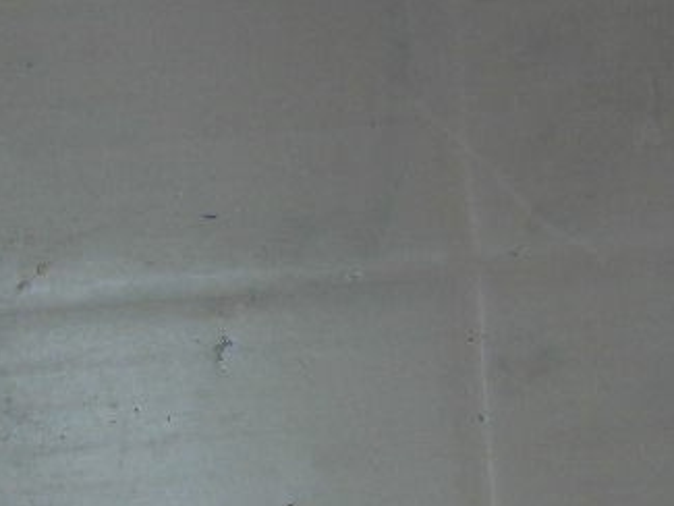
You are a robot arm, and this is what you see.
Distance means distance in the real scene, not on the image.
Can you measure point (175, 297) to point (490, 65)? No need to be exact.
7in

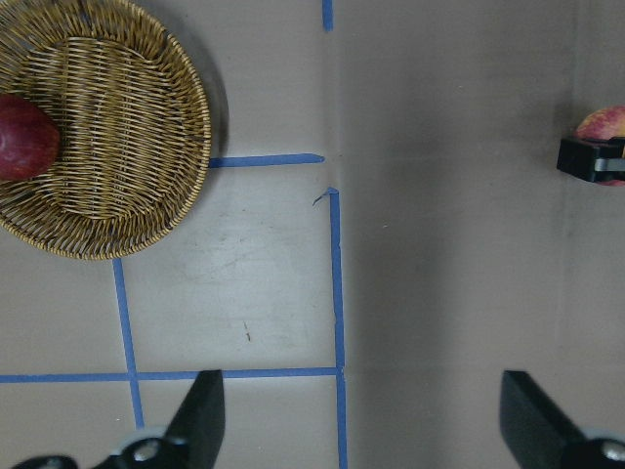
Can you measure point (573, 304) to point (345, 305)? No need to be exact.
10in

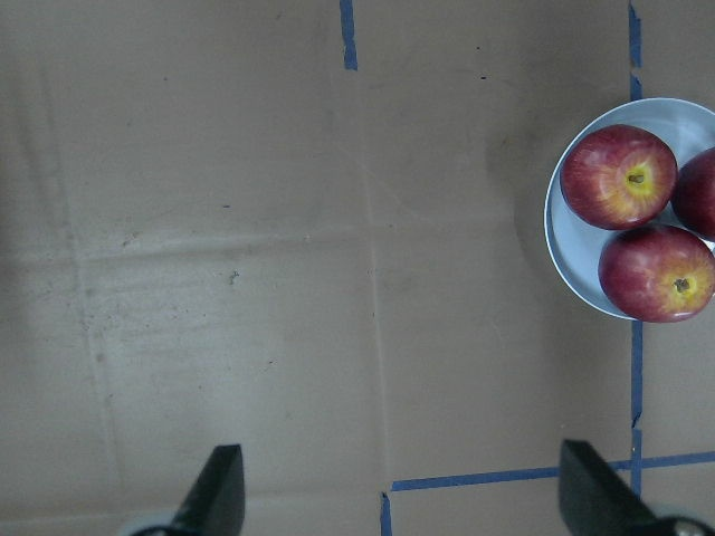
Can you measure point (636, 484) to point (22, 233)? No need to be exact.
23in

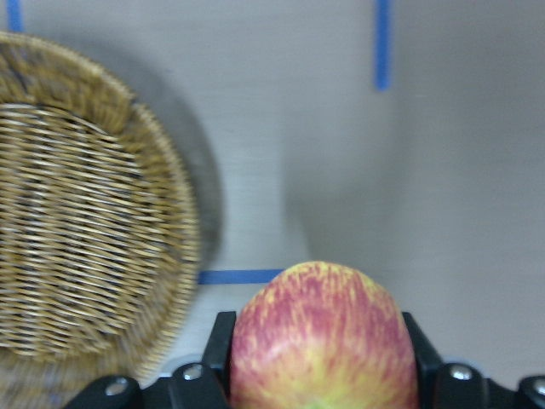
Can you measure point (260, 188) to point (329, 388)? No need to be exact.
7in

